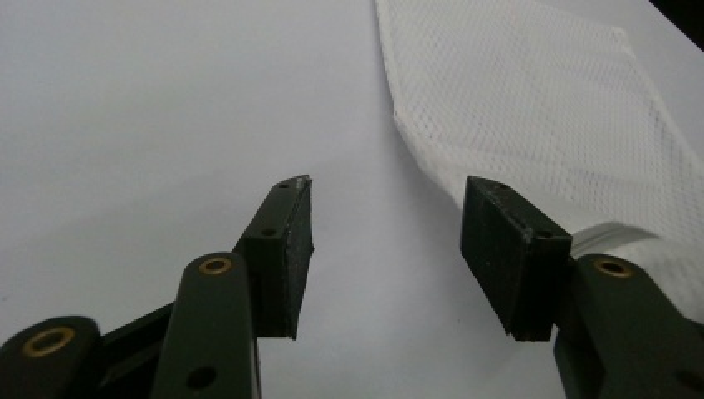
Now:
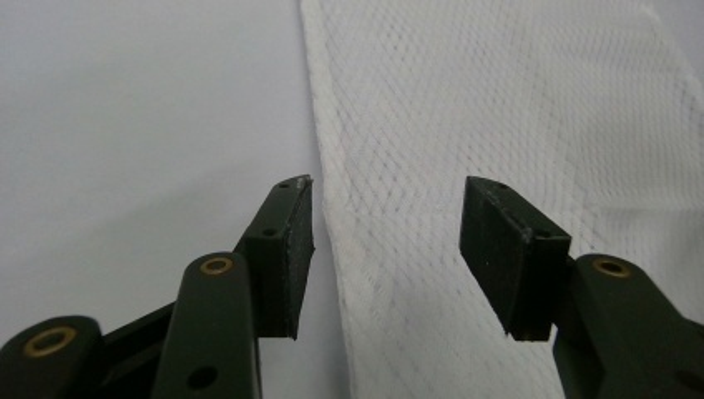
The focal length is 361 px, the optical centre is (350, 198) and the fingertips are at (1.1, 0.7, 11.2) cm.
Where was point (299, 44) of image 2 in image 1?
[375, 39]
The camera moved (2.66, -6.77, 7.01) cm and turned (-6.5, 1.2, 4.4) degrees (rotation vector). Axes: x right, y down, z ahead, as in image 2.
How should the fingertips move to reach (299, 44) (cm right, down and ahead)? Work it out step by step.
Same point in image 1: (375, 39)
Lens distortion: small
Without the rotation = (375, 39) rotated by (6.5, -1.2, -4.4) degrees = (354, -14)
Parallax in y = -14 - 44 = -58 px
Pixels from centre = -14 - 198 = -212 px
Depth = (focal length * move down - pixels from centre * move ahead) / parallax = (361 * (-6.77) - (-212) * 7.01) / (-58) = (-2443.97 - (-1486.12)) / (-58) = -957.85 / (-58) = 16.5 cm
Right of the camera = (x - centre x) * depth / focal length = (299 - 350) * 16.5 / 361 = -2.3 cm
Down from the camera = (y - centre y) * depth / focal length = (44 - 198) * 16.5 / 361 = -7.0 cm
Offset = (right, down, depth) - fingertips = (-2.3, -7.0, 16.5) - (1.1, 0.7, 11.2) = (-3.4, -7.7, 5.3) cm
Between the fingers? no
